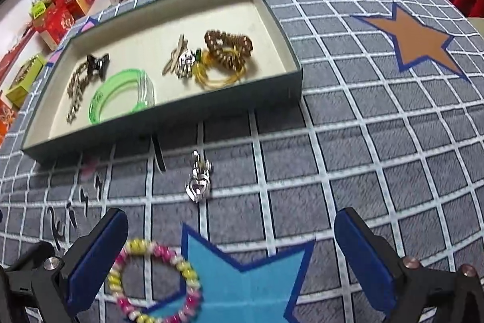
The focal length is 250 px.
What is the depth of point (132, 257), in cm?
15.5
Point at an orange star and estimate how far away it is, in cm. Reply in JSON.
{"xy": [417, 43], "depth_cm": 20.9}
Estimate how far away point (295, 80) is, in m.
0.174
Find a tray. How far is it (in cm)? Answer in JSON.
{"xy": [140, 38], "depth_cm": 30.0}
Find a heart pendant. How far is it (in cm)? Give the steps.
Location: (197, 188)
Edges: (190, 199), (203, 175)
Size in pixels = √((203 − 190)² + (199 − 175)²) = 27 px
Actual size ≈ 2.0 cm
Distance = focal length × actual size / size in pixels = 250 × 2.0 / 27 = 18.5 cm
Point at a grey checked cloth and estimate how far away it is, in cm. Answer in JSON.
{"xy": [439, 158], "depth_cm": 14.3}
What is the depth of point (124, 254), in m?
0.153
